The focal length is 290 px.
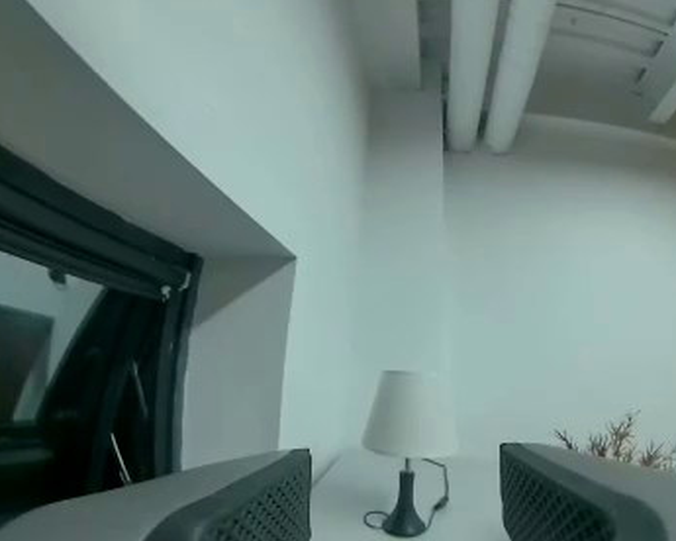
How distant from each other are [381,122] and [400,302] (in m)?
0.963

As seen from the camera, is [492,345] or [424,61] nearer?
[492,345]

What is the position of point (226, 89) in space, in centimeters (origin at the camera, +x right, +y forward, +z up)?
(-17.6, 41.6, 27.5)

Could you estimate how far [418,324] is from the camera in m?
1.160

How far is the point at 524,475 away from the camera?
2.42 inches

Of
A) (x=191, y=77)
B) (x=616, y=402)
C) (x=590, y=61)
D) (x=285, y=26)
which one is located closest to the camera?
(x=191, y=77)

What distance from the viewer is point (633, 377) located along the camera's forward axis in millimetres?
911

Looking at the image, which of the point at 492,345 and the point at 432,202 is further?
the point at 432,202

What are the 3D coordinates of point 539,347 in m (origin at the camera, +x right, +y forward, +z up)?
(0.898, 1.102, -0.344)

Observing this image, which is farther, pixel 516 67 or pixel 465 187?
pixel 465 187

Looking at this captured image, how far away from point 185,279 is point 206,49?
49.1 cm

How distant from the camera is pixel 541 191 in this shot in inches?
51.76

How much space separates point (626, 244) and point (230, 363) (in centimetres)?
182.4

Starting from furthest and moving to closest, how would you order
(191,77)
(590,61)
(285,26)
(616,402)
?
(590,61) → (616,402) → (285,26) → (191,77)

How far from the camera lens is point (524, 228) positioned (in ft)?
4.220

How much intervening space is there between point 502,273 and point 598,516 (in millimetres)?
1420

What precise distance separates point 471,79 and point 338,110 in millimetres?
642

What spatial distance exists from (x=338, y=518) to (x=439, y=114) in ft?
5.705

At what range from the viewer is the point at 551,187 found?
51.39 inches

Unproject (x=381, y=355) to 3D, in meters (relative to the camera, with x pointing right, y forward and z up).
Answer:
(0.170, 1.156, -0.347)

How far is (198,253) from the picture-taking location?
2.425ft

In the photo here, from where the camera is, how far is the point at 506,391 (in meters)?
1.090

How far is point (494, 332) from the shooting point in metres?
1.184
